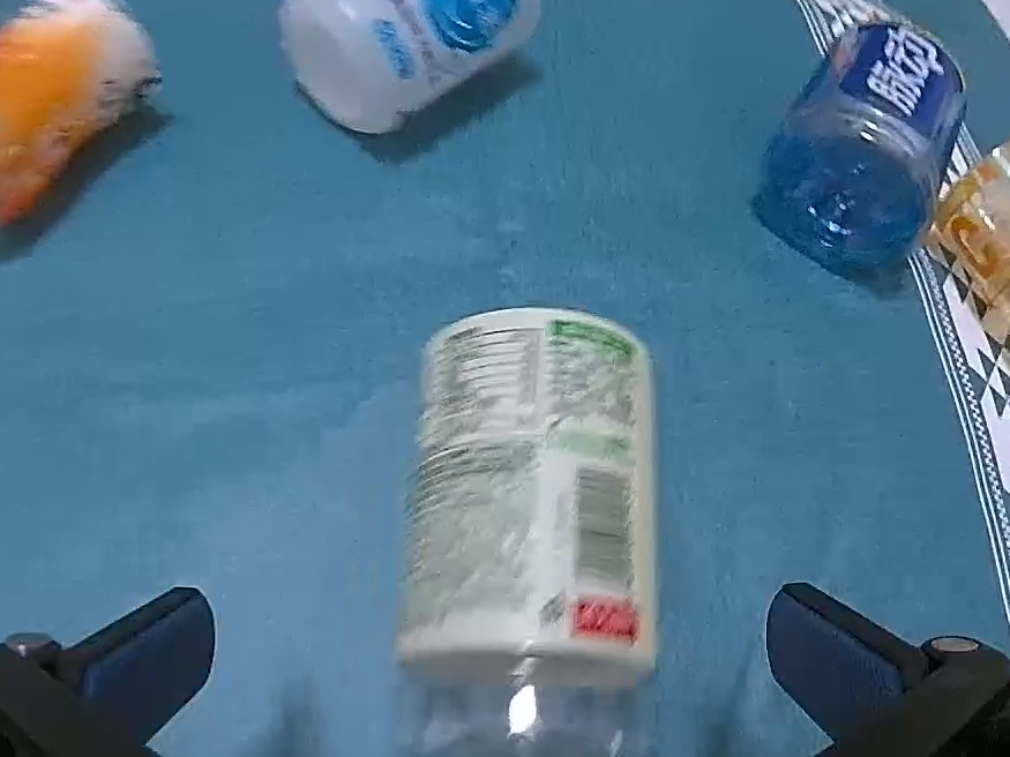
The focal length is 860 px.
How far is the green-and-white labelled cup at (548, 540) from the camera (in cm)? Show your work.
Actual span ≈ 5.6 cm
Opposite edges: (405, 533), (656, 546)
Apparent span = √((656 - 405)² + (546 - 533)²) = 251 px
Depth = focal length × actual span / apparent span = 860 × 5.6 / 251 = 19.2 cm
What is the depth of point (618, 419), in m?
0.193
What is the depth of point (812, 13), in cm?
35.6
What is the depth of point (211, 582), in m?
0.222
